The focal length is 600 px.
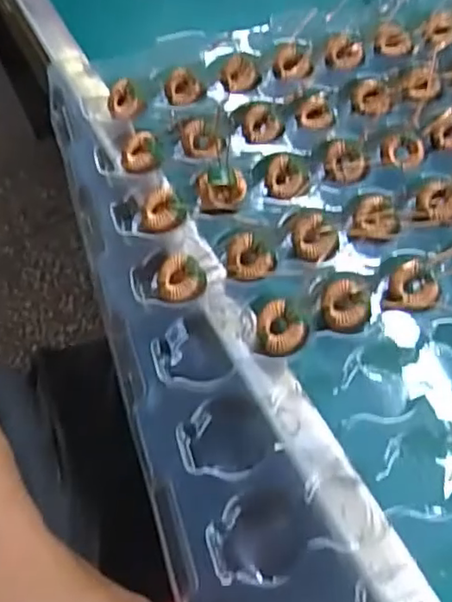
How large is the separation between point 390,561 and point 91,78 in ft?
0.933

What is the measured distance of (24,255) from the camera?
112.8cm

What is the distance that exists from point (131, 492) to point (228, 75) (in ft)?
1.092

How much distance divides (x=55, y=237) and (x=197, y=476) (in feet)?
3.222

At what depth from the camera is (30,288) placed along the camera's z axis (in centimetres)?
111.2

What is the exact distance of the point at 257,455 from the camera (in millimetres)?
231

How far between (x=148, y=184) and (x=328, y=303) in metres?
0.103

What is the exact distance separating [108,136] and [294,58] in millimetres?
110

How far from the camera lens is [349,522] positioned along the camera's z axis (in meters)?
0.233

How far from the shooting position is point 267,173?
294 mm

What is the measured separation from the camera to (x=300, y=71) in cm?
31.9

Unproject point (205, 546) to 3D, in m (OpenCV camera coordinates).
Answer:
(-0.006, 0.084, 0.213)

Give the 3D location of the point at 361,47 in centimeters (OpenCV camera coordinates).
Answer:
(7.8, -14.5, 32.9)

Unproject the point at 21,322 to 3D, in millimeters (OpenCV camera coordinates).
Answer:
(-364, 36, 1093)

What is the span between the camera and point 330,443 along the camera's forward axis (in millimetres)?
246

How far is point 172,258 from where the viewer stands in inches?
10.53

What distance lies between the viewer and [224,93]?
1.055 feet

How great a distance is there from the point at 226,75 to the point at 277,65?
0.029m
